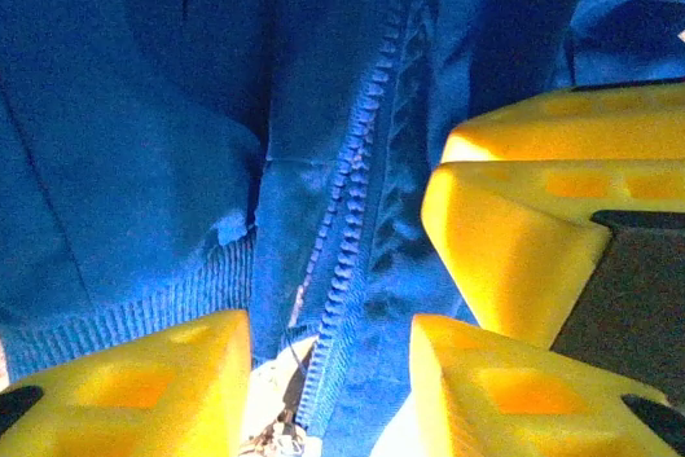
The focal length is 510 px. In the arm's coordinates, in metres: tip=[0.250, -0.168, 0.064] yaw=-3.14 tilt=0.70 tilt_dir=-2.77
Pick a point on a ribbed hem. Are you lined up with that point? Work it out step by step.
Ribbed hem: pixel (128, 319)
Spot straight below the gripper: (217, 254)
Offset right in the picture ≈ -0.024 m
Offset up in the picture ≈ -0.009 m
Picture right, in the arm's axes = (cos(yaw), sin(yaw)) = (cos(-3.14), sin(-3.14)) = (-1.000, -0.002)
Picture up, in the arm's axes = (-sin(yaw), cos(yaw)) = (0.002, -1.000)
Move = offset right × picture right + offset up × picture up = -0.024 × (-1.000, -0.002) + (-0.009) × (0.002, -1.000) = (0.024, 0.009) m
Goal = tip + move = (0.250, -0.168) + (0.024, 0.009) = (0.274, -0.159) m
Distance to move = √(0.024² + 0.009²) = 0.026 m
Lined up (within 0.02 m)? 0.026 ≥ 0.02, so no
